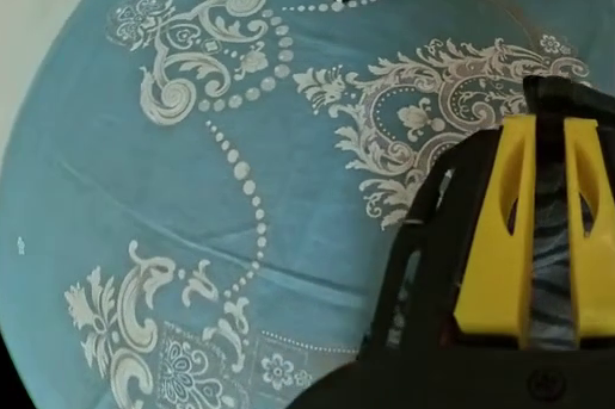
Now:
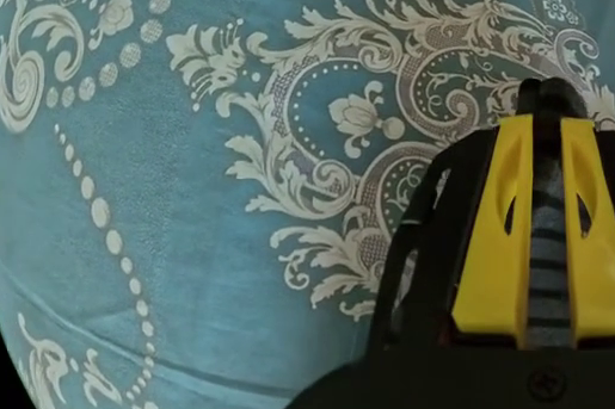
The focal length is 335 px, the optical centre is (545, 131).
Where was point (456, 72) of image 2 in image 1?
[477, 90]
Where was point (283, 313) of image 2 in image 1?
[361, 231]
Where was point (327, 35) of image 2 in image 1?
[394, 72]
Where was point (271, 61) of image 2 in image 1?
[361, 87]
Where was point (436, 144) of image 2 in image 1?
[465, 135]
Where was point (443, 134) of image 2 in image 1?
[470, 129]
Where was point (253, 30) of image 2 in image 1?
[349, 70]
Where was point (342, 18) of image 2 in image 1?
[402, 62]
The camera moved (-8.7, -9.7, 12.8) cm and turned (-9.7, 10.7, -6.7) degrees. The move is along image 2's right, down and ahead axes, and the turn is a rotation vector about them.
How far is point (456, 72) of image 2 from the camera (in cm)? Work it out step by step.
Same point in image 1: (477, 90)
Lens distortion: small
Without the rotation = (477, 90) rotated by (9.7, -10.7, 6.7) degrees = (414, 14)
Parallax in y = 14 − 72 = -58 px
Pixels from centre = 14 − 131 = -117 px
Depth = (focal length × move down − pixels from centre × move ahead) ÷ parallax = (335 × (-9.7) − (-117) × 12.8) ÷ (-58) = (-3249.5 − (-1497.6)) ÷ (-58) = -1751.9 ÷ (-58) = 30.2 cm
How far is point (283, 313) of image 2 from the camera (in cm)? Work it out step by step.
Same point in image 1: (361, 231)
Lens distortion: too large to triangulate
Depth ≈ 16.9 cm
